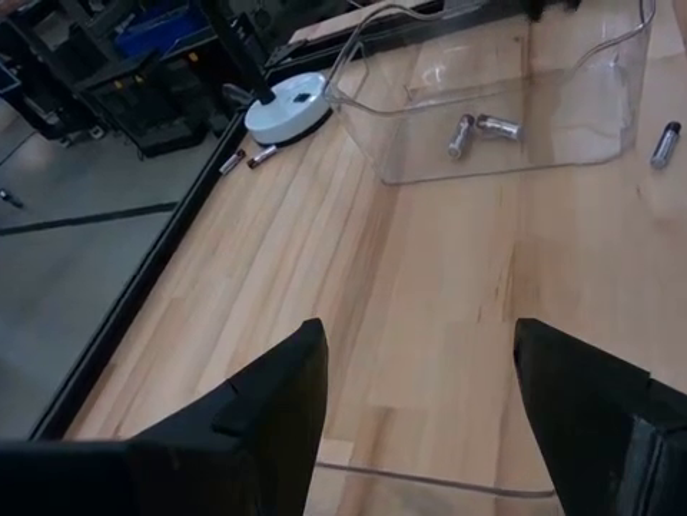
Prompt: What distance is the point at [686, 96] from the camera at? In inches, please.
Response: 14.3 inches

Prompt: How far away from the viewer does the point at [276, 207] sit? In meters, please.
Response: 0.522 meters

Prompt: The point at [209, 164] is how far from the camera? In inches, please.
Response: 25.0 inches

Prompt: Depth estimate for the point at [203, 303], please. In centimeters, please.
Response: 47.0 centimeters

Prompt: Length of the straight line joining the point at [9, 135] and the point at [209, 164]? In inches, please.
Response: 184.9 inches

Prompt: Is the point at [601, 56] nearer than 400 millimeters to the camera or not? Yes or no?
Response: yes

